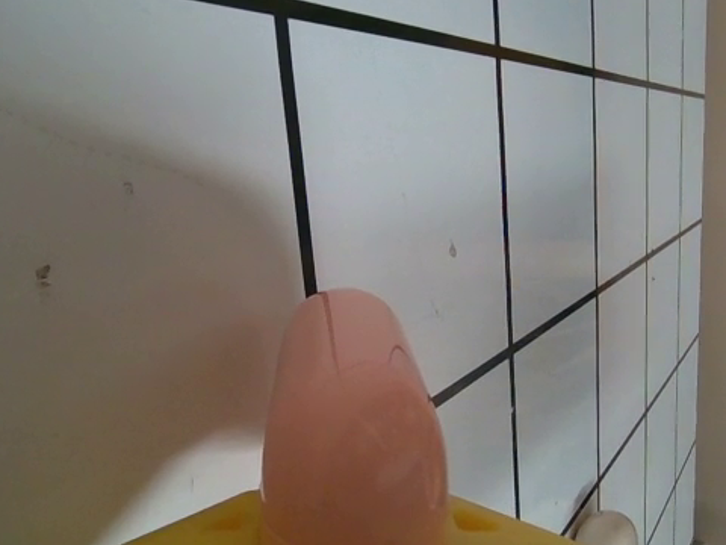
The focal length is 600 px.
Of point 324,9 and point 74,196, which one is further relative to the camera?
point 324,9

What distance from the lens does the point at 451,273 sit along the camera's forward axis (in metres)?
0.177

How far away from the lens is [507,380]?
211 mm

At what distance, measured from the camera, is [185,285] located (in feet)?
0.338

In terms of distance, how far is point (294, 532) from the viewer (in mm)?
61

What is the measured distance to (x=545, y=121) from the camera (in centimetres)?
23.1

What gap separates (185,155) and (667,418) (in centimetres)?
44.4

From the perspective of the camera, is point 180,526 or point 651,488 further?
point 651,488

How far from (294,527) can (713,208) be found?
609 millimetres

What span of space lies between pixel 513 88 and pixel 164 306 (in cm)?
15.3

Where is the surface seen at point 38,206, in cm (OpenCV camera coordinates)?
(-4.6, -0.9, 8.3)

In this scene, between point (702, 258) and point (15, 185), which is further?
point (702, 258)

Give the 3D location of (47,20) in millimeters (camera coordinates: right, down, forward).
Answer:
(-44, -35, 84)

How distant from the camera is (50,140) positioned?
8.4 centimetres

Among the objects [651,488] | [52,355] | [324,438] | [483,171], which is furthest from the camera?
[651,488]

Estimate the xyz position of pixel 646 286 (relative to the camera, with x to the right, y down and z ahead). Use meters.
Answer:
(0.174, 0.009, 0.373)

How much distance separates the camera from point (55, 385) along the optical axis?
0.085m

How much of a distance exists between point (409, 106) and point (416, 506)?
116 millimetres

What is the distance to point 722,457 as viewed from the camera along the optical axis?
600 mm

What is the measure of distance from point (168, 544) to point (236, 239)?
0.191ft

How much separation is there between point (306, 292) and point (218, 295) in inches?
0.93

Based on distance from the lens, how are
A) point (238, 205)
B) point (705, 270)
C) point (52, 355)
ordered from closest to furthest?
point (52, 355)
point (238, 205)
point (705, 270)

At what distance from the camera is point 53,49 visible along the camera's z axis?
8.4 cm
